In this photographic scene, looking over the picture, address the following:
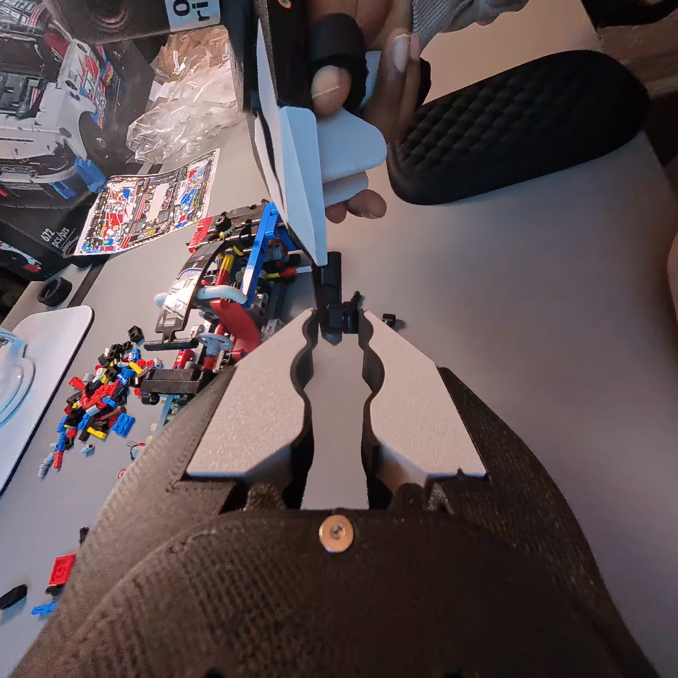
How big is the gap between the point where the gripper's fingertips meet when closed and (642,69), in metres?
1.66

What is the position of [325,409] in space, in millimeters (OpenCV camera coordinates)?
(-10, 48, 195)

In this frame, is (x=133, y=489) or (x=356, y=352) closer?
(x=133, y=489)

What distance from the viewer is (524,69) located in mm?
244

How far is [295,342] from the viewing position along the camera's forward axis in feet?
0.35

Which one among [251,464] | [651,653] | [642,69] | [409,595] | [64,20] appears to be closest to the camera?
[409,595]

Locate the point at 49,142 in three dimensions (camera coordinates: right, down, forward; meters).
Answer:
(-0.404, -0.275, 0.397)

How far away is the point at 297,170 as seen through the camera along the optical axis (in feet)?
0.41

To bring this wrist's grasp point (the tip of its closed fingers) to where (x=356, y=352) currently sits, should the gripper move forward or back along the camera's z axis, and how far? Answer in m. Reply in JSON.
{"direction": "forward", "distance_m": 0.054}

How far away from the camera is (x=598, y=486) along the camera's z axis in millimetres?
133

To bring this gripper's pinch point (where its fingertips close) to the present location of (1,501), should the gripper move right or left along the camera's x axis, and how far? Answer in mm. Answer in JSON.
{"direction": "left", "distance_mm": 310}

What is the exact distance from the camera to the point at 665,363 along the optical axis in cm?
14.4

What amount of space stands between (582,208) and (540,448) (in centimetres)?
16.6

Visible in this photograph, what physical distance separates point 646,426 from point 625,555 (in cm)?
5.8

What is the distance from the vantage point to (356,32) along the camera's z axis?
123 mm

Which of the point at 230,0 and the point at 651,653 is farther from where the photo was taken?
the point at 230,0

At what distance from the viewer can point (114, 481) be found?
9.02 inches

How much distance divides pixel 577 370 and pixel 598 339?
0.073 feet

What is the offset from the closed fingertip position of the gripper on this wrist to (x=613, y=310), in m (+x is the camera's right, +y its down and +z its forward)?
(0.157, -0.002, 0.010)

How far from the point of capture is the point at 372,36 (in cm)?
15.1

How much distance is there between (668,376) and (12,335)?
0.61 meters

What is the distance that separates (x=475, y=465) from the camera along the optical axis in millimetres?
66

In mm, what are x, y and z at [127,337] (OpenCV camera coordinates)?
(-228, -1, 307)

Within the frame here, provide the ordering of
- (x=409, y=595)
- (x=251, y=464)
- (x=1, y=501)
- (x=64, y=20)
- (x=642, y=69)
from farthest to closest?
1. (x=642, y=69)
2. (x=1, y=501)
3. (x=64, y=20)
4. (x=251, y=464)
5. (x=409, y=595)

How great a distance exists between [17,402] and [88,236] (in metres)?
0.23

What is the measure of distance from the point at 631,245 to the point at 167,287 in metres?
0.40

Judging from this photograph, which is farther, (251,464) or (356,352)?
(356,352)
